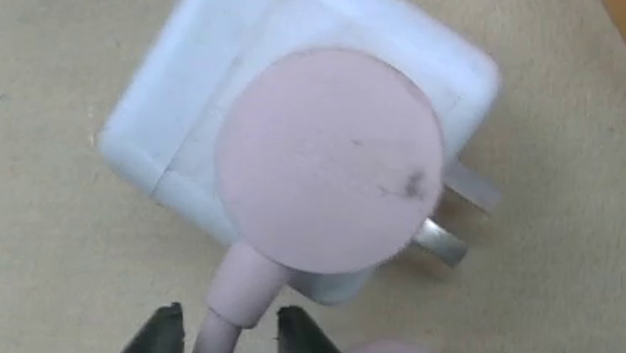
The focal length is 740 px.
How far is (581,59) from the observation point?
0.180 meters

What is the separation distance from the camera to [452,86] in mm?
132

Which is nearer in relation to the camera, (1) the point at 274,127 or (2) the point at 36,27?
(1) the point at 274,127

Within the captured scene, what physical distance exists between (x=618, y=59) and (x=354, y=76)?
9.9 cm

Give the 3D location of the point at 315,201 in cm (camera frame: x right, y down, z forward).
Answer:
(0.0, 0.4, 10.5)

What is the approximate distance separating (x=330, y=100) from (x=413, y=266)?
95mm

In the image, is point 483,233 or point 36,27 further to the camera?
point 36,27

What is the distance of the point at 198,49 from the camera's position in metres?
0.139

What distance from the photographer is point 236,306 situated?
120 mm

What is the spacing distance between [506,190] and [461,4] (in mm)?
47

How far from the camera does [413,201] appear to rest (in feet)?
0.340

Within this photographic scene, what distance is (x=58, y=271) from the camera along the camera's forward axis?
213mm

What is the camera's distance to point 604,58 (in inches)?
7.06

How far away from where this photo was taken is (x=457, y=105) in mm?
133

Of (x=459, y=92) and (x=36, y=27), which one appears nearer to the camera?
(x=459, y=92)

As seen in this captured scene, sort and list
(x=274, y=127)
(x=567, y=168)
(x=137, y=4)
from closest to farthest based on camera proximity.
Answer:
(x=274, y=127)
(x=567, y=168)
(x=137, y=4)

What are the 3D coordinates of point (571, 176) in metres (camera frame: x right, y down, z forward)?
(0.061, 0.000, 0.182)

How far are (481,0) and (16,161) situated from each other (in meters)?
0.139

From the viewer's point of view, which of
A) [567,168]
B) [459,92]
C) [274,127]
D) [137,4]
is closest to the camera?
[274,127]

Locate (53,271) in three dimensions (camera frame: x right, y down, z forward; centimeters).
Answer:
(-7.8, 2.8, 21.4)

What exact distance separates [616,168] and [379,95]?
0.098m

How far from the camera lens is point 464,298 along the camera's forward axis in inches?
7.43

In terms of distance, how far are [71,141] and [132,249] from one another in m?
0.037
